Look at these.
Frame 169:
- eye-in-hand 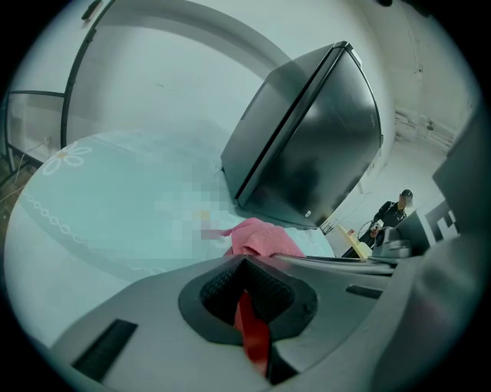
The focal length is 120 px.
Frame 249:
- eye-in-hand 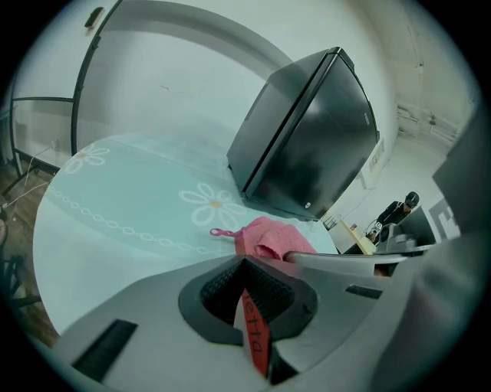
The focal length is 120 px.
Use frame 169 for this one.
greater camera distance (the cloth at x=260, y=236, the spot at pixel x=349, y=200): spot at pixel x=349, y=200
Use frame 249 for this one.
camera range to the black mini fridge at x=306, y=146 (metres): 0.229
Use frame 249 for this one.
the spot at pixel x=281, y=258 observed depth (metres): 0.097
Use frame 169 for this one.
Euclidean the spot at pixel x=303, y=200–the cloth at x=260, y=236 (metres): 0.217
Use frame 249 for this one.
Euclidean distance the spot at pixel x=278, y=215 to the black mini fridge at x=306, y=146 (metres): 0.220
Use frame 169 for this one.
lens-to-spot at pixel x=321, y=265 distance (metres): 0.083
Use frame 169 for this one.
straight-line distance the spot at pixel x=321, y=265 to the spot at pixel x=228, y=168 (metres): 0.353
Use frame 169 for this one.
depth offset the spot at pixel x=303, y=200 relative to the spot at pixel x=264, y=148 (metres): 0.067
